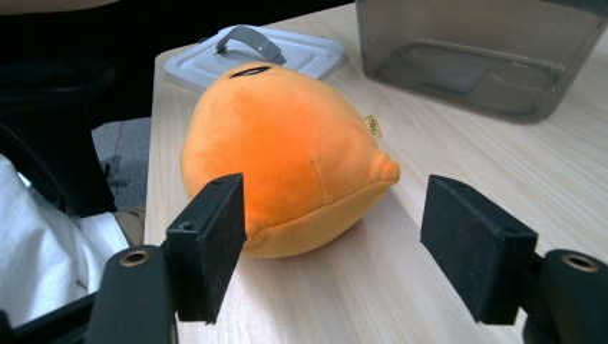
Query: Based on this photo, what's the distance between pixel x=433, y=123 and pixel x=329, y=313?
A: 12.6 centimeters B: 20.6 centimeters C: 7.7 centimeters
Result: B
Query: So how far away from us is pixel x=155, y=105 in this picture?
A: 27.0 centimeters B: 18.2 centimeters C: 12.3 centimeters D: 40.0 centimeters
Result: D
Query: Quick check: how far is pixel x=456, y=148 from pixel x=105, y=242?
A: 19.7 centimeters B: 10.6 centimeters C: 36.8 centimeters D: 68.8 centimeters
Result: C
